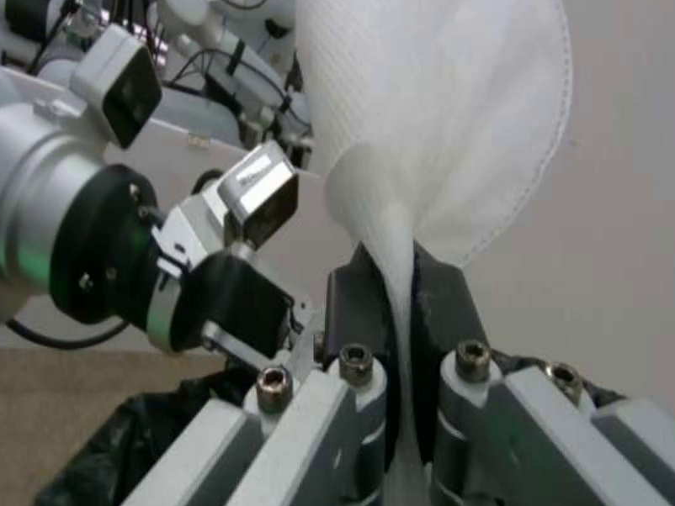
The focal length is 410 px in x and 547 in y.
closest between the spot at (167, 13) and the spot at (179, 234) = the spot at (179, 234)
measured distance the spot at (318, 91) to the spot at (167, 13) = 1.059 meters
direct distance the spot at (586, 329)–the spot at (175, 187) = 1.007 meters
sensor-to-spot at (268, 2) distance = 1.111 meters
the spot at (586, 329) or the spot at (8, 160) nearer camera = the spot at (8, 160)
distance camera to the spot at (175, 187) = 0.891 meters
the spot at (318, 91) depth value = 0.128 meters
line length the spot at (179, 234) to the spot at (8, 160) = 0.089 meters
